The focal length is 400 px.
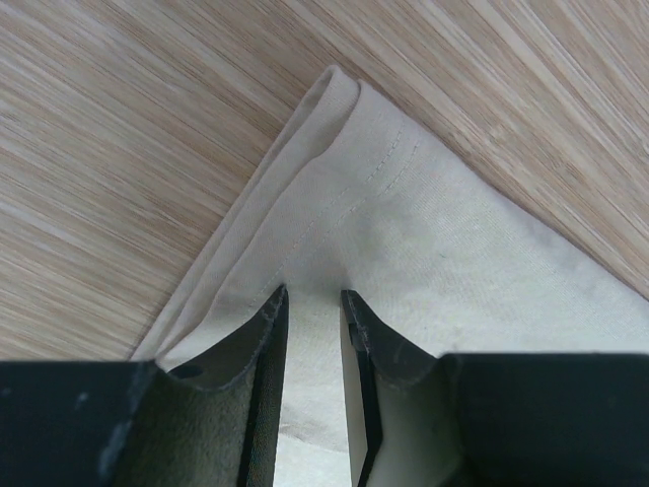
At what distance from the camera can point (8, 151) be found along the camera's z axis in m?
0.120

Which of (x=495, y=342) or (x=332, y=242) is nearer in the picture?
(x=332, y=242)

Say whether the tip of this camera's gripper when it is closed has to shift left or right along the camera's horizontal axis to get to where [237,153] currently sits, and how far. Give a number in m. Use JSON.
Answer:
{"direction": "left", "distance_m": 0.025}

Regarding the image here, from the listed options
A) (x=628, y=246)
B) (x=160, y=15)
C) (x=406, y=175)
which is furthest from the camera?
(x=628, y=246)

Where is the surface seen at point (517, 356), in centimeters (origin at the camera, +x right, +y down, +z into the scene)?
(1.7, 1.0, 3.5)

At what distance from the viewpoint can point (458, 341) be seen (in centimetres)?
17.4

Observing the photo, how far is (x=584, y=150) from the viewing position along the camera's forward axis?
0.142 m

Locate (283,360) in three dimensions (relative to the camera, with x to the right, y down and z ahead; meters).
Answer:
(-0.013, 0.037, 0.127)

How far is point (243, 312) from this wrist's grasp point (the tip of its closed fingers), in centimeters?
2.9

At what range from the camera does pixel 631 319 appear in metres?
0.176

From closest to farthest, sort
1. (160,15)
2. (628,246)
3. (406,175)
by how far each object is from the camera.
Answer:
(160,15), (406,175), (628,246)

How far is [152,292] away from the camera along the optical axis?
14.6cm

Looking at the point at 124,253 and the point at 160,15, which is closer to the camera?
the point at 160,15

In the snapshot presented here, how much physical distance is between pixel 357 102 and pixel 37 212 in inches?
4.30

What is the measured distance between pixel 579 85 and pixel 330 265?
4.10 inches

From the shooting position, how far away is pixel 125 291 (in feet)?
0.474

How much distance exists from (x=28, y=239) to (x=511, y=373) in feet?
0.499

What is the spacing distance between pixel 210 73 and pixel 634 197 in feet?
0.528

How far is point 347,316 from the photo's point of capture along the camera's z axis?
116 mm

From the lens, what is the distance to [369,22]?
0.380ft

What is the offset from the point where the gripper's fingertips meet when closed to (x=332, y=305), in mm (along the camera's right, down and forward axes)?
(6, 5, 8)

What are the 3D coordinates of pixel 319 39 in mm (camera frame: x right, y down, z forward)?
(-2, -61, 116)

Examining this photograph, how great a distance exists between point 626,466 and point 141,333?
15.6 centimetres

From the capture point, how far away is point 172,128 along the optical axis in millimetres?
122

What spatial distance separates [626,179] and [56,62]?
0.195 metres

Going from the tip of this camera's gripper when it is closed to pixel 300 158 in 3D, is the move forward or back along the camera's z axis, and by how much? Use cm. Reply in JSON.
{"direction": "back", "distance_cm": 1.9}

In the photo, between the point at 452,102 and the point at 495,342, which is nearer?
the point at 452,102
